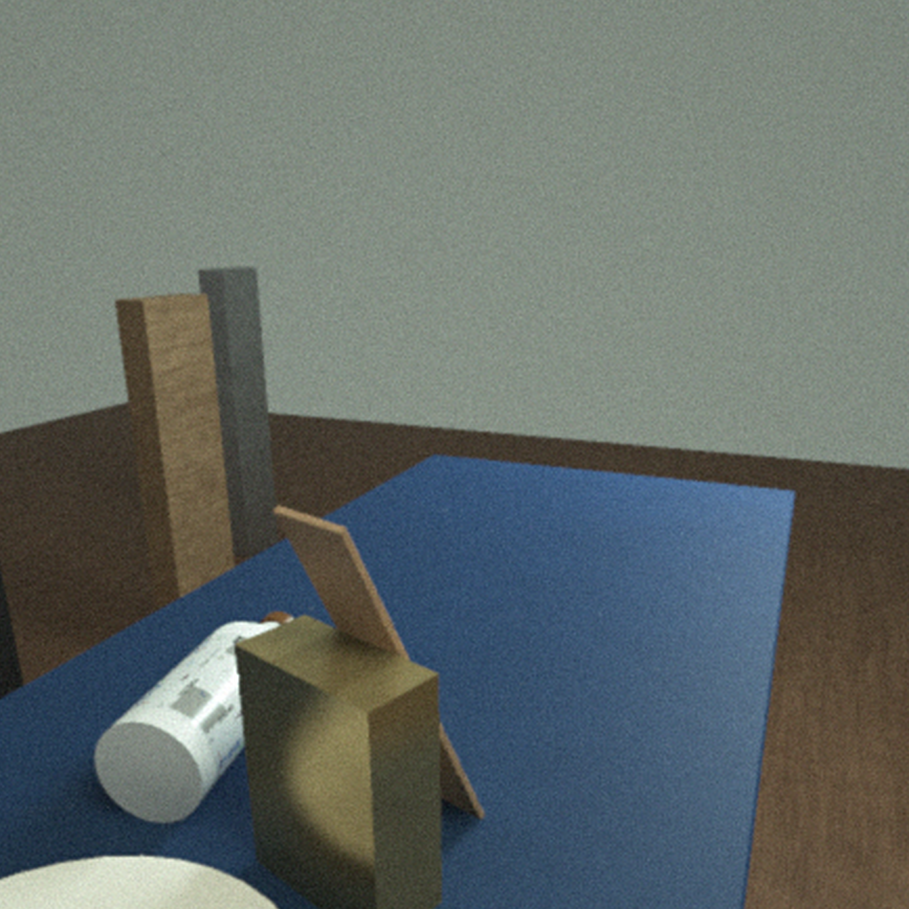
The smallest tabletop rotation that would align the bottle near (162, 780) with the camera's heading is 13 deg.
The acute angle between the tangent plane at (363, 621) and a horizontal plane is 65 deg.
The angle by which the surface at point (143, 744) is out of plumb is 0 deg.
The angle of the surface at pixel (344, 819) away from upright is 0 deg.
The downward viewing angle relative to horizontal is 14 deg.
